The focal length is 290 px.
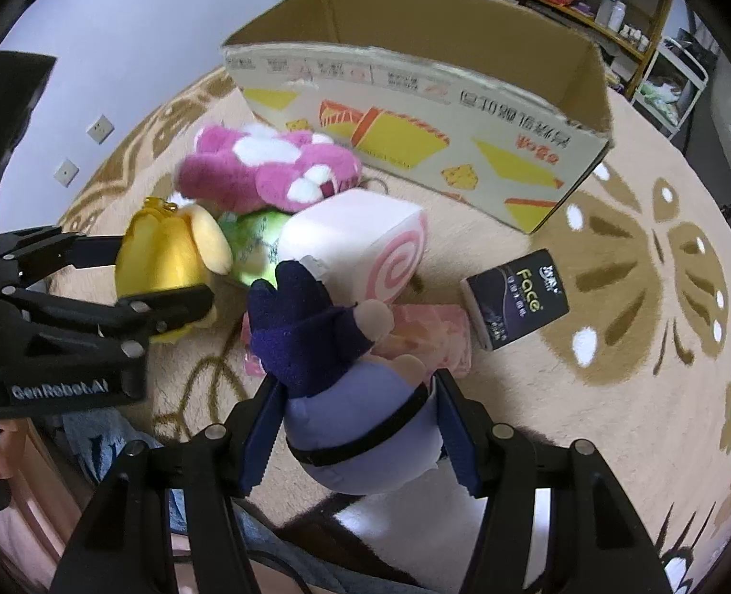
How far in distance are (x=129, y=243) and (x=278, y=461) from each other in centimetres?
15.4

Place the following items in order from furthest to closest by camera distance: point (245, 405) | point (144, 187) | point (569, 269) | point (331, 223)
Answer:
point (144, 187)
point (569, 269)
point (331, 223)
point (245, 405)

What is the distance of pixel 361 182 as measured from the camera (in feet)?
0.68

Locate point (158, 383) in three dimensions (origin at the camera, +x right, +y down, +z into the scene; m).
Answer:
(-0.156, 0.065, 0.176)

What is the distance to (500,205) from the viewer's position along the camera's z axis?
0.565 ft

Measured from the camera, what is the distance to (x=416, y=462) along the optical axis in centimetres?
9.6

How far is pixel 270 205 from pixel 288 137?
0.05 m

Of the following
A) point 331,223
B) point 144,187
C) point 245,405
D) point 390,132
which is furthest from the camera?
point 144,187

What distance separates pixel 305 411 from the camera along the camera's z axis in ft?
0.30

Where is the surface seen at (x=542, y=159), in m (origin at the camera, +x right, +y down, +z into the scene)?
(0.089, -0.069, 0.117)

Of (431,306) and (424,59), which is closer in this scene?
(424,59)

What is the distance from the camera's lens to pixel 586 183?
0.639ft

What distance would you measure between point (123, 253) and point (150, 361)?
0.11m

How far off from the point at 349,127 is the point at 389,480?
19.2cm

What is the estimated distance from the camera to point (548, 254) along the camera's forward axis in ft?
0.52

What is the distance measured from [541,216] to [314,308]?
15.5 cm

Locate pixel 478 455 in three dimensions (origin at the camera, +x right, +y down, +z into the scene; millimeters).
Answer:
(30, 42, 66)

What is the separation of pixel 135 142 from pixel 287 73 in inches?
12.87

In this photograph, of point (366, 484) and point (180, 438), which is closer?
point (366, 484)

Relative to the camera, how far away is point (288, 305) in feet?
0.30

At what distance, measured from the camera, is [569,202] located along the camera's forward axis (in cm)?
19.1

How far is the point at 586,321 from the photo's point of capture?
0.17 metres
